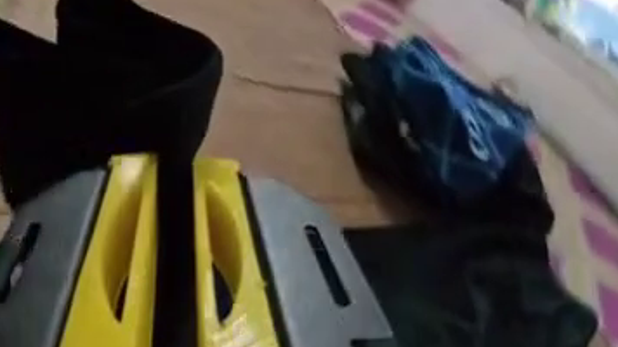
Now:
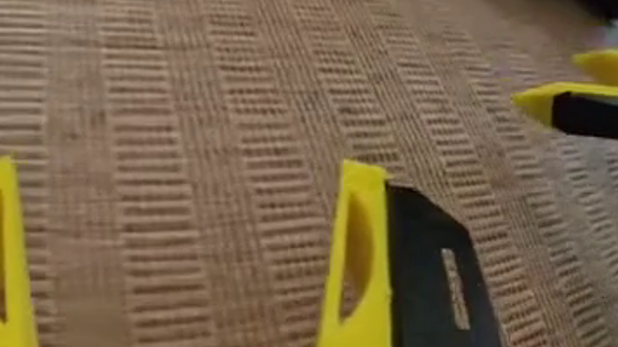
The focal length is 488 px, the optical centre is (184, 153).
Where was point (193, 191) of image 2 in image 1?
out of view
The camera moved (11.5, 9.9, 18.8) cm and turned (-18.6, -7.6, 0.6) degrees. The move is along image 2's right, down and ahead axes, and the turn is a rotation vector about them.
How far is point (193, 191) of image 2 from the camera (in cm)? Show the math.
In image 1: out of view, so can't triangulate
Depth by eye ~ 21.2 cm
